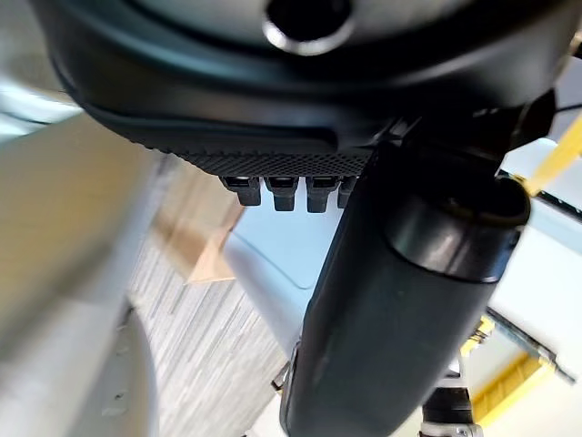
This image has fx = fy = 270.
The distance from the camera to the surface at column 170, row 70 comes out to 45 mm.
Going straight from the surface at column 49, row 252 to the surface at column 170, row 70 covers 109 mm.
The surface at column 236, row 159 has a depth from the camera of 77 mm.
